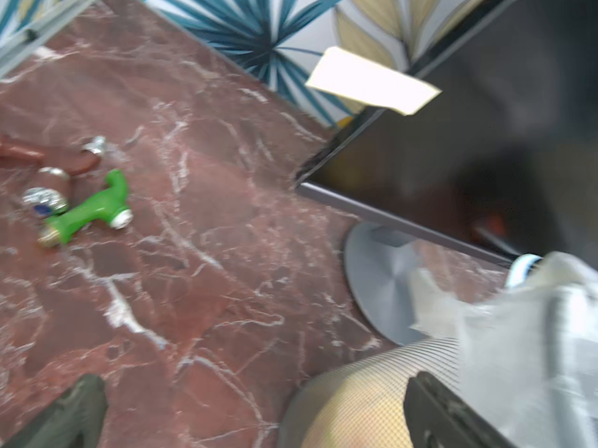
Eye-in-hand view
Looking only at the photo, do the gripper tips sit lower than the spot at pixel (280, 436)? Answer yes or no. No.
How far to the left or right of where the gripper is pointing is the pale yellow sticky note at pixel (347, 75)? That's 45 mm right.
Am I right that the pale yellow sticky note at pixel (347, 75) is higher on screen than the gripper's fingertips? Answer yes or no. Yes.
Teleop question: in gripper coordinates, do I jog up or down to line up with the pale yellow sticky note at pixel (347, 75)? Go up.
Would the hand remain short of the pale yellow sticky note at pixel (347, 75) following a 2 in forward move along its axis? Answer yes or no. Yes
